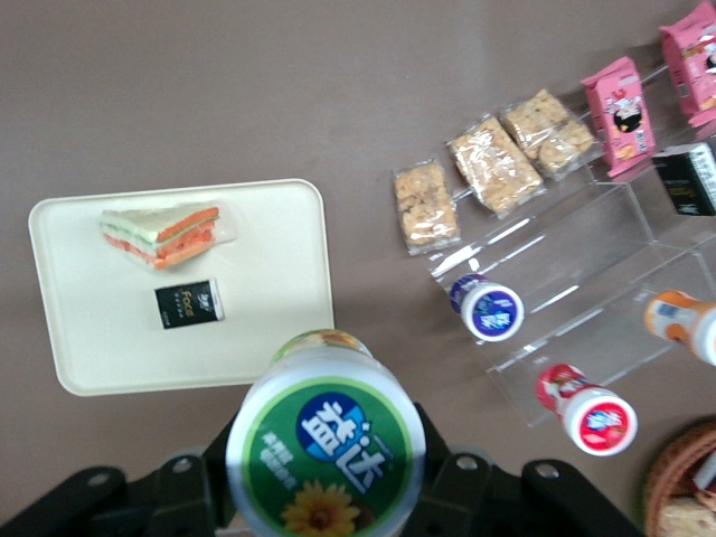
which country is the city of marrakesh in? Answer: morocco
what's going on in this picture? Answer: a black gripper holds a white tub with a green label above a table with a sandwich on a white tray, wrapped snacks and small tubs around a clear organizer.
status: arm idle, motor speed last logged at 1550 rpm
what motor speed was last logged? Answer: the last logged motor speed was 1550 rpm.
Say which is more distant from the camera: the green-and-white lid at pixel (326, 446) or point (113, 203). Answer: Point (113, 203) is further away.
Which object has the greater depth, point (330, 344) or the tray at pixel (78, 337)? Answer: Looks like the tray at pixel (78, 337).
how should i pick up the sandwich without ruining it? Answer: grip it gently so the soft bread doesn't get squashed.
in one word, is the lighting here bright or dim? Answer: dim
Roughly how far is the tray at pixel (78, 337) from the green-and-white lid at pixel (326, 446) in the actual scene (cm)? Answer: Straight line: 59.5 centimetres.
